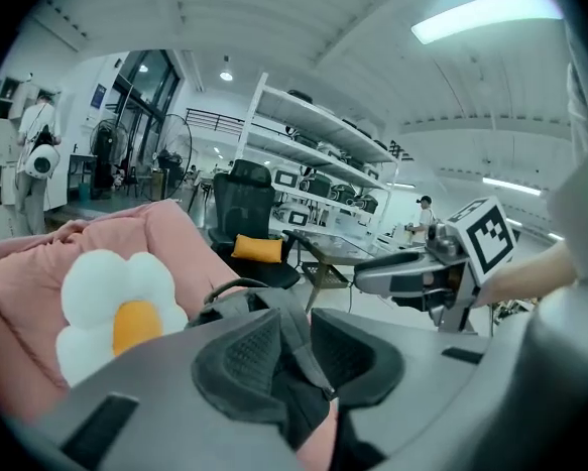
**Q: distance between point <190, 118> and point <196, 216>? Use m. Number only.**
6.6

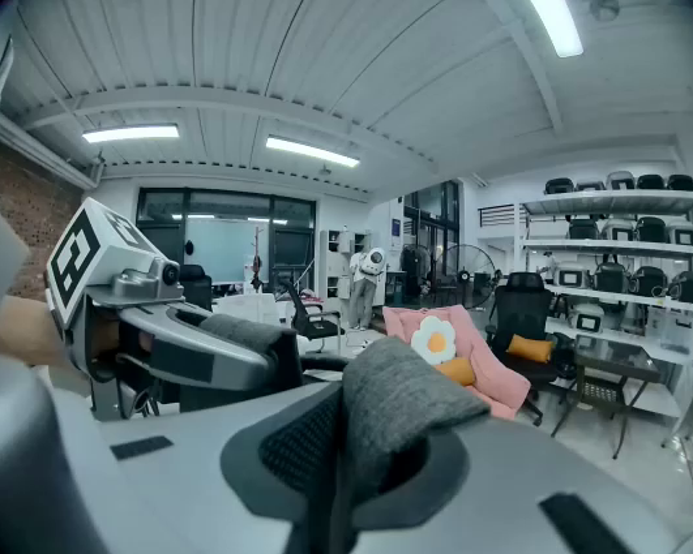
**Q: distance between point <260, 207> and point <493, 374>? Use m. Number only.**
4.4

